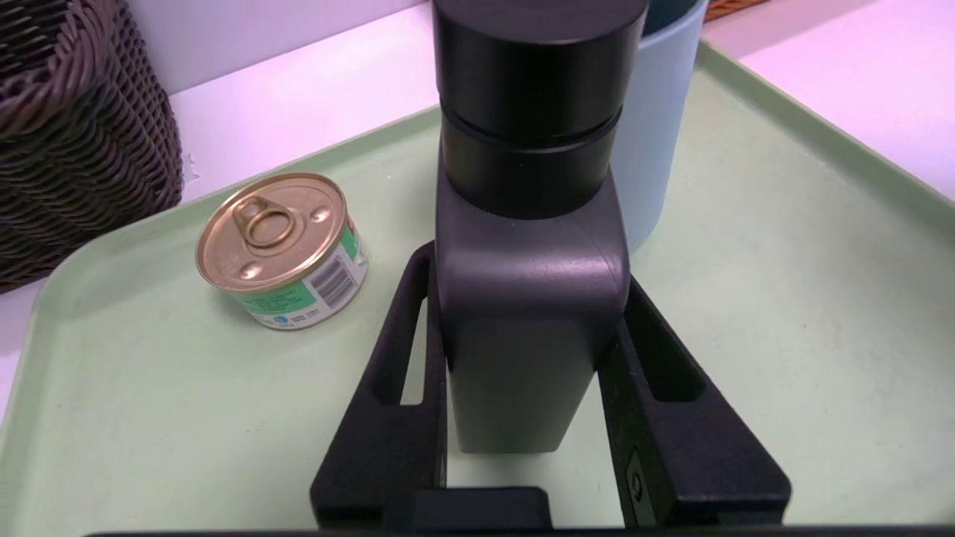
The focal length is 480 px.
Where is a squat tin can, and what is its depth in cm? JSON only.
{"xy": [280, 250], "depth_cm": 19.9}
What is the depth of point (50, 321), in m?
0.237
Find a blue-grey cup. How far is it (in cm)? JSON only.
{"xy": [647, 127], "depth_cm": 14.5}
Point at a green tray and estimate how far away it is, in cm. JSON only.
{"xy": [177, 403], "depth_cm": 20.3}
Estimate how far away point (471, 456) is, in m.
0.171
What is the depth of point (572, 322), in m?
0.090
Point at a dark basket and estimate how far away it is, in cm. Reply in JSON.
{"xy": [91, 162], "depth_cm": 22.2}
